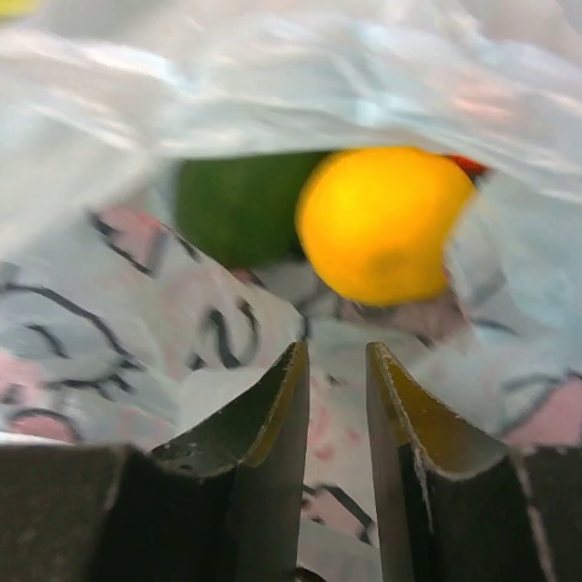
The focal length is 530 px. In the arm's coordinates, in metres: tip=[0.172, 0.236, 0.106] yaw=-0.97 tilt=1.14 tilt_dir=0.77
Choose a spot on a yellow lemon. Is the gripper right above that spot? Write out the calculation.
Yellow lemon: at (384, 194)
Where the gripper would land: (414, 376)
Offset right in the image ≈ 0.004 m
Offset up in the image ≈ 0.065 m
Image right, in the arm's axes = (cos(yaw), sin(yaw)) = (cos(-0.97), sin(-0.97)) = (0.565, -0.825)
Image up, in the arm's axes = (-sin(yaw), cos(yaw)) = (0.825, 0.565)
Move = offset right · image right + offset up · image up = 0.004 · (0.565, -0.825) + 0.065 · (0.825, 0.565) = (0.056, 0.033) m
Target = tip + move = (0.172, 0.236) + (0.056, 0.033) = (0.228, 0.269) m
Distance to move = √(0.056² + 0.033²) = 0.065 m
Lined up (within 0.02 m)? 0.065 ≥ 0.02, so no
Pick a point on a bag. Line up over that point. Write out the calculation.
Bag: at (70, 100)
Where the gripper would land: (414, 376)
Offset right in the image ≈ -0.096 m
Offset up in the image ≈ 0.092 m
Image right, in the arm's axes = (cos(yaw), sin(yaw)) = (cos(-0.97), sin(-0.97)) = (0.565, -0.825)
Image up, in the arm's axes = (-sin(yaw), cos(yaw)) = (0.825, 0.565)
Move = offset right · image right + offset up · image up = -0.096 · (0.565, -0.825) + 0.092 · (0.825, 0.565) = (0.022, 0.131) m
Target = tip + move = (0.172, 0.236) + (0.022, 0.131) = (0.194, 0.367) m
Distance to move = √(0.022² + 0.131²) = 0.133 m
Lined up before moving (within 0.02 m)? 0.133 ≥ 0.02, so no
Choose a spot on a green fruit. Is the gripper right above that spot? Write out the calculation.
Green fruit: at (239, 193)
Where the gripper would land: (414, 376)
Offset right in the image ≈ -0.061 m
Offset up in the image ≈ 0.076 m
Image right, in the arm's axes = (cos(yaw), sin(yaw)) = (cos(-0.97), sin(-0.97)) = (0.565, -0.825)
Image up, in the arm's axes = (-sin(yaw), cos(yaw)) = (0.825, 0.565)
Move = offset right · image right + offset up · image up = -0.061 · (0.565, -0.825) + 0.076 · (0.825, 0.565) = (0.028, 0.093) m
Target = tip + move = (0.172, 0.236) + (0.028, 0.093) = (0.200, 0.329) m
Distance to move = √(0.028² + 0.093²) = 0.097 m
Lined up (within 0.02 m)? 0.097 ≥ 0.02, so no
